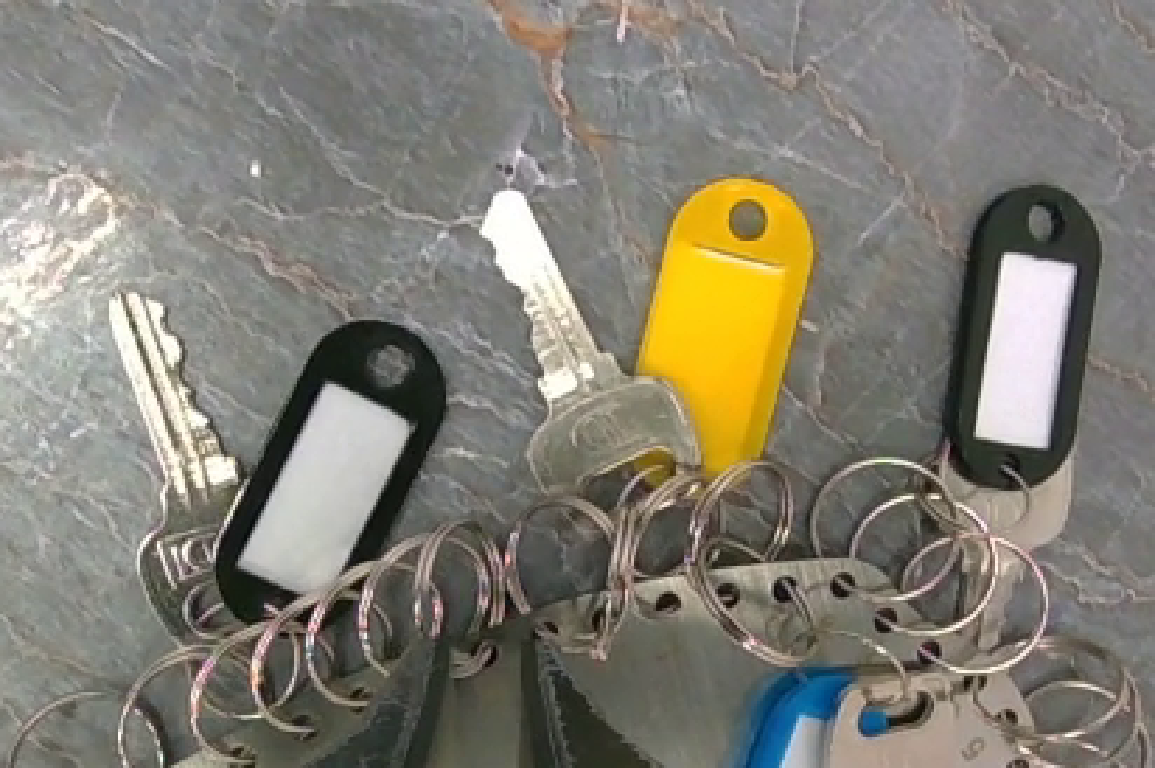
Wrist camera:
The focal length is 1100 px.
- If the image were flipped vertically, which would be further left, the black tag seen at 315,511 or the yellow tag seen at 738,259?
Options: the black tag | the yellow tag
- the black tag
- If this photo were printed on clear film and viewed from the back, would the yellow tag seen at 738,259 be on the left or right of the black tag seen at 315,511?
Options: right | left
- left
- If a scanner read this picture from top to bottom, which of the black tag seen at 315,511 or the yellow tag seen at 738,259 would get scanned last?
Options: the black tag | the yellow tag
- the black tag
